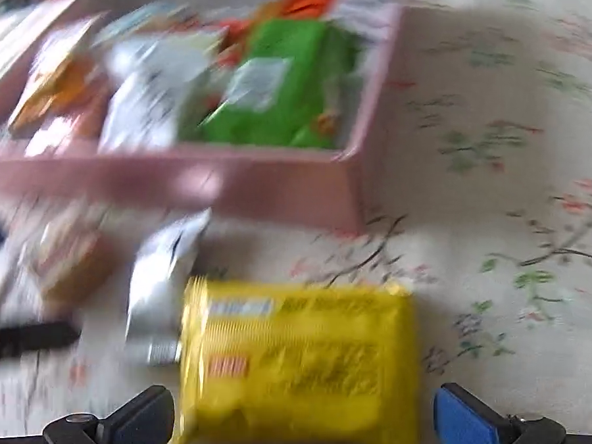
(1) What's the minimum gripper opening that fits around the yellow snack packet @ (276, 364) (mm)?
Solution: 50 mm
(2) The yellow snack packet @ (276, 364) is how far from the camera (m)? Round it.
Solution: 0.15 m
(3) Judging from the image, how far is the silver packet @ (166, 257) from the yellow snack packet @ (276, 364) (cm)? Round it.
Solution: 7 cm
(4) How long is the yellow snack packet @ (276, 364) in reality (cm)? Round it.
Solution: 8 cm
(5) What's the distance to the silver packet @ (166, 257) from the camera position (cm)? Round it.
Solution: 19 cm
